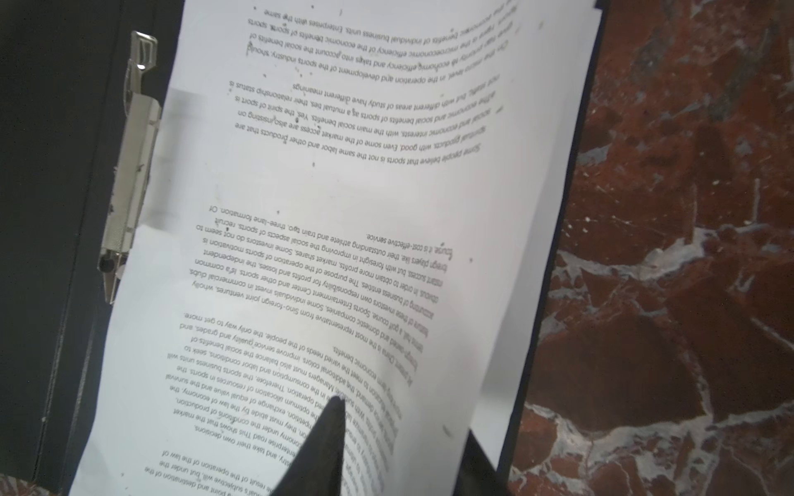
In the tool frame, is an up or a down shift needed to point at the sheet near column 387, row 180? Up.
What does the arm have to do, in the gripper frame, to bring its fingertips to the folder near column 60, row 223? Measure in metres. 0.181 metres to the left; 0.030 metres up; 0.087 metres forward.
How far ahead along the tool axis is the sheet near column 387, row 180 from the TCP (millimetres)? 82 millimetres.
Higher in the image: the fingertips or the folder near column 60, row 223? The folder near column 60, row 223.
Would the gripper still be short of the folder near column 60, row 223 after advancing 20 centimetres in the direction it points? Nope.
